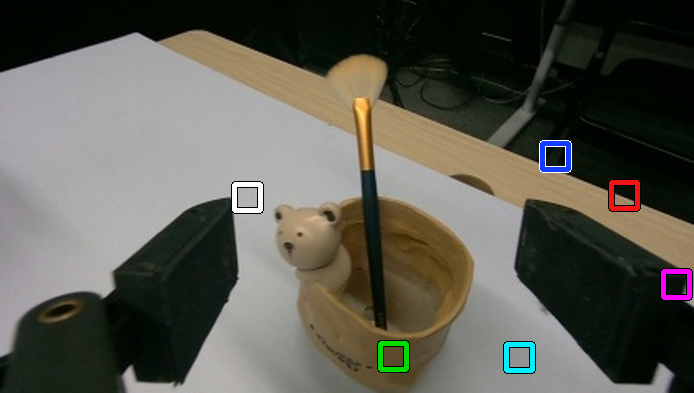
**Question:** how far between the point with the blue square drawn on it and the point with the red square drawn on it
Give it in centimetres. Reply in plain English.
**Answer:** Close to 25.2 cm.

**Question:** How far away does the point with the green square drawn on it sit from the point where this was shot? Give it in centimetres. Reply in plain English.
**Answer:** Looks like 14.6 cm.

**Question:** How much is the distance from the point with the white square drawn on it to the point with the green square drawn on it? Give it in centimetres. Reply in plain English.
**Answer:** About 19.0 cm, straight-line.

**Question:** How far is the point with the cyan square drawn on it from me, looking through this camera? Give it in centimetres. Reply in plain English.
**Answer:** Around 20.0 cm.

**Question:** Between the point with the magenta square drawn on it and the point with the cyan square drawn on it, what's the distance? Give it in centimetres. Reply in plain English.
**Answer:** About 16.8 cm.

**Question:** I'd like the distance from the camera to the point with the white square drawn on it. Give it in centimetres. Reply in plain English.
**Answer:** Around 29.3 cm.

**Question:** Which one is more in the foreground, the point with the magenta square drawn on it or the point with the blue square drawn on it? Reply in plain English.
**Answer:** It looks like the point with the magenta square drawn on it is nearer.

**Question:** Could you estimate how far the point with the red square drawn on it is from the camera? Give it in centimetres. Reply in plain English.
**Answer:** It's roughly 118.6 cm from the lens.

